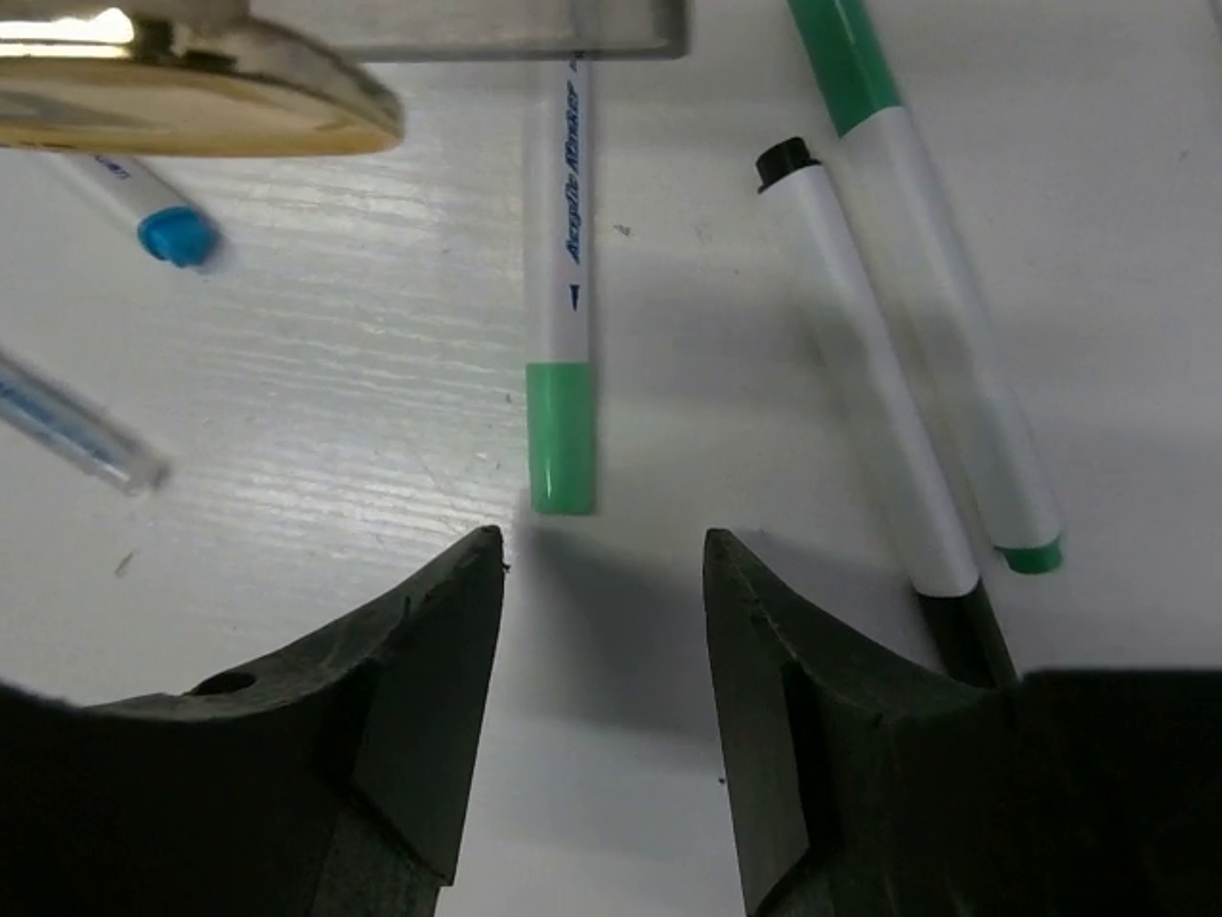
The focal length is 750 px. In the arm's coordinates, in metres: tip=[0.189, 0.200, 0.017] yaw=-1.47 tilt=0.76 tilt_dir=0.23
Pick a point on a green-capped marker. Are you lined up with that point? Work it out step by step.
Green-capped marker: pixel (560, 325)
Going straight down, the gripper lands at: (608, 535)
Offset right in the picture ≈ -0.010 m
Offset up in the picture ≈ 0.044 m
Picture right, in the arm's axes = (cos(yaw), sin(yaw)) = (cos(-1.47), sin(-1.47)) = (0.101, -0.995)
Picture up, in the arm's axes = (-sin(yaw), cos(yaw)) = (0.995, 0.101)
Move = offset right × picture right + offset up × picture up = -0.010 × (0.101, -0.995) + 0.044 × (0.995, 0.101) = (0.043, 0.014) m
Target = tip + move = (0.189, 0.200) + (0.043, 0.014) = (0.232, 0.214) m
Length of the move = √(0.043² + 0.014²) = 0.045 m
Lined up (within 0.02 m)? 0.045 ≥ 0.02, so no
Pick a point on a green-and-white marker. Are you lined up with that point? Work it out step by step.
Green-and-white marker: pixel (936, 287)
Going straight down, the gripper lands at: (608, 535)
Offset right in the picture ≈ 0.066 m
Offset up in the picture ≈ 0.052 m
Picture right, in the arm's axes = (cos(yaw), sin(yaw)) = (cos(-1.47), sin(-1.47)) = (0.101, -0.995)
Picture up, in the arm's axes = (-sin(yaw), cos(yaw)) = (0.995, 0.101)
Move = offset right × picture right + offset up × picture up = 0.066 × (0.101, -0.995) + 0.052 × (0.995, 0.101) = (0.058, -0.060) m
Target = tip + move = (0.189, 0.200) + (0.058, -0.060) = (0.247, 0.140) m
Length of the move = √(0.058² + (-0.060)²) = 0.083 m
Lined up (within 0.02 m)? 0.083 ≥ 0.02, so no
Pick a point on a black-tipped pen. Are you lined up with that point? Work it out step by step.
Black-tipped pen: pixel (860, 362)
Going straight down, the gripper lands at: (608, 535)
Offset right in the picture ≈ 0.051 m
Offset up in the picture ≈ 0.037 m
Picture right, in the arm's axes = (cos(yaw), sin(yaw)) = (cos(-1.47), sin(-1.47)) = (0.101, -0.995)
Picture up, in the arm's axes = (-sin(yaw), cos(yaw)) = (0.995, 0.101)
Move = offset right × picture right + offset up × picture up = 0.051 × (0.101, -0.995) + 0.037 × (0.995, 0.101) = (0.042, -0.047) m
Target = tip + move = (0.189, 0.200) + (0.042, -0.047) = (0.231, 0.153) m
Length of the move = √(0.042² + (-0.047)²) = 0.063 m
Lined up (within 0.02 m)? 0.063 ≥ 0.02, so no
